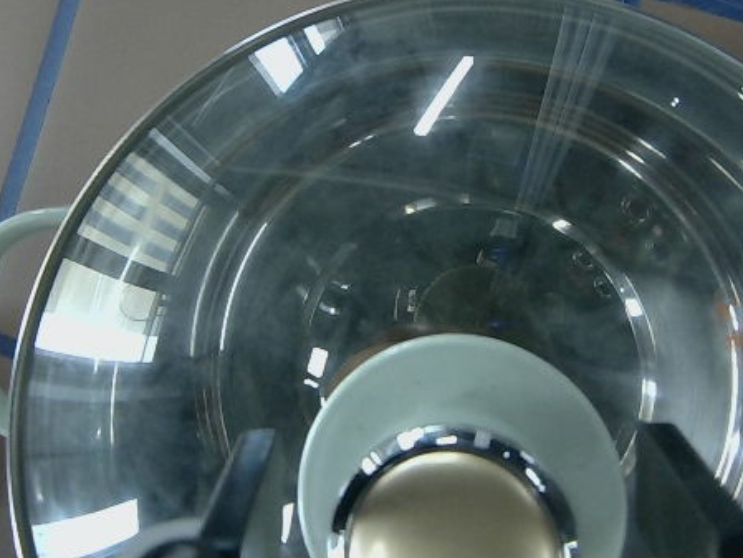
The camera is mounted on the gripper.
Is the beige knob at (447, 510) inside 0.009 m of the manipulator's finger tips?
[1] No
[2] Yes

[1]

